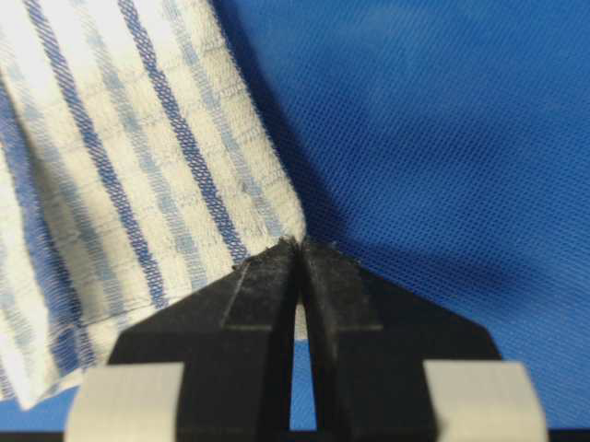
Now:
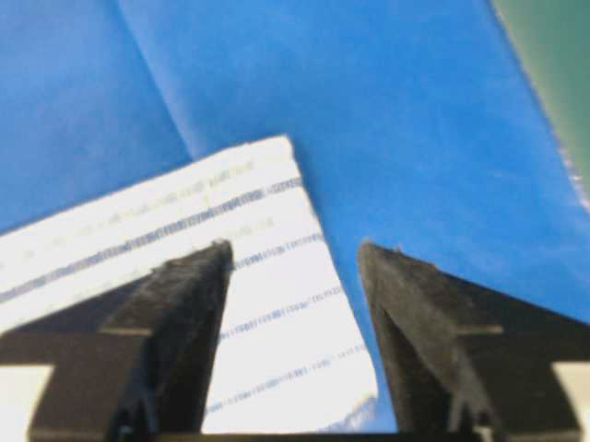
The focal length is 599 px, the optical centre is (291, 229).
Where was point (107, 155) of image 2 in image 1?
out of view
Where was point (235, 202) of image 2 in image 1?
out of view
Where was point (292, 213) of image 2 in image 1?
out of view
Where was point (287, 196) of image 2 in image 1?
out of view
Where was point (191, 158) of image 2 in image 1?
out of view
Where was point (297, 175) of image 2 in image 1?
out of view
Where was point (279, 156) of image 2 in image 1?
out of view
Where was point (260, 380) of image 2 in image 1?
out of view
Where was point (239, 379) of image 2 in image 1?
out of view
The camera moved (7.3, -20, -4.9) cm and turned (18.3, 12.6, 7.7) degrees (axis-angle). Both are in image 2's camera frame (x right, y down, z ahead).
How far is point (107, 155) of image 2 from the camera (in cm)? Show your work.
Same point in image 1: out of view, so can't triangulate
Depth ≈ 28.4 cm
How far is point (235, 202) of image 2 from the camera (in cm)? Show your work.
Same point in image 1: out of view, so can't triangulate
Depth ≈ 28.1 cm
